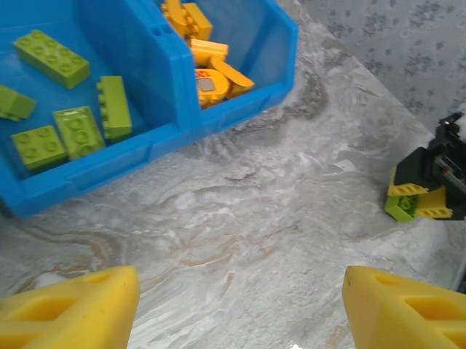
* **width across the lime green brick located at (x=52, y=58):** 1.4 inches
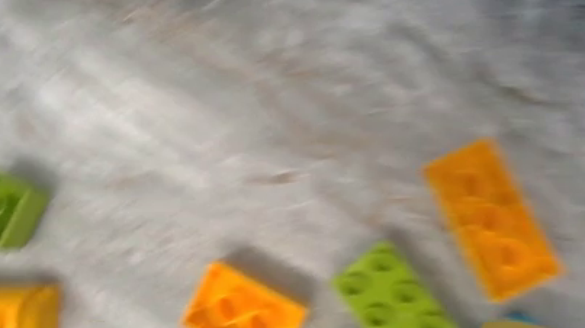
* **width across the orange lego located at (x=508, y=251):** 1.2 inches
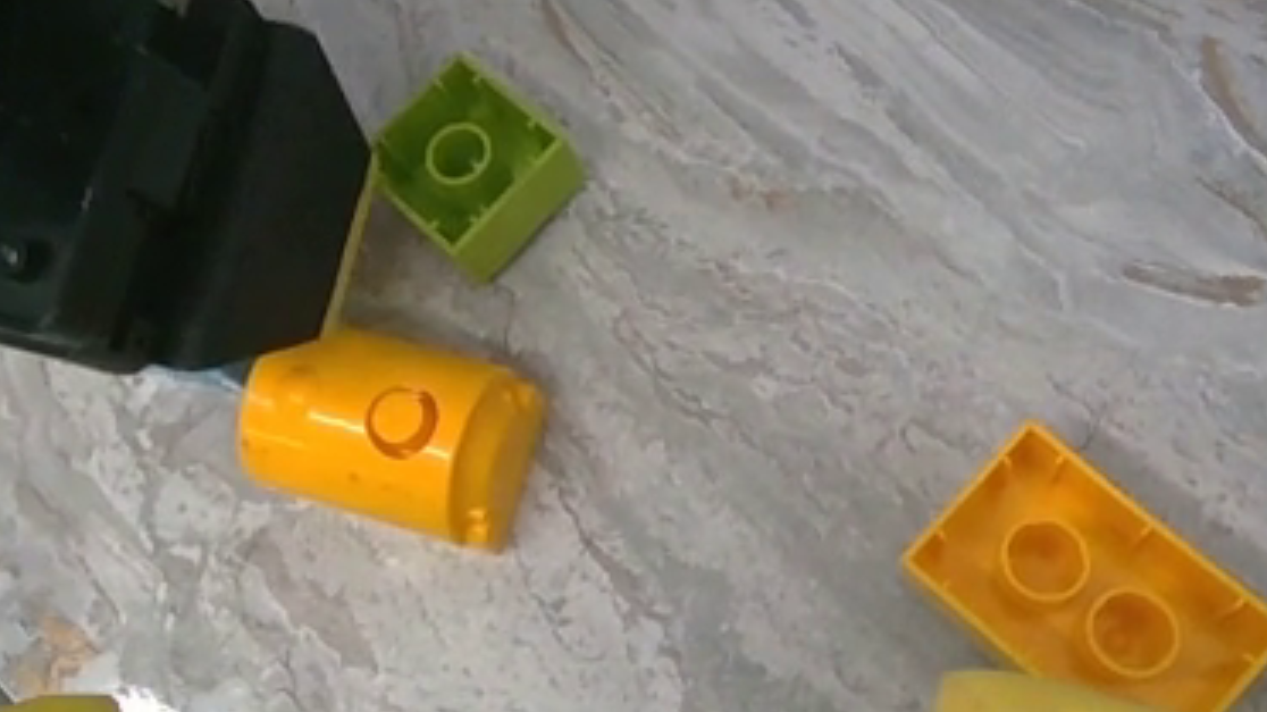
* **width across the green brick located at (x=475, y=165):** 1.4 inches
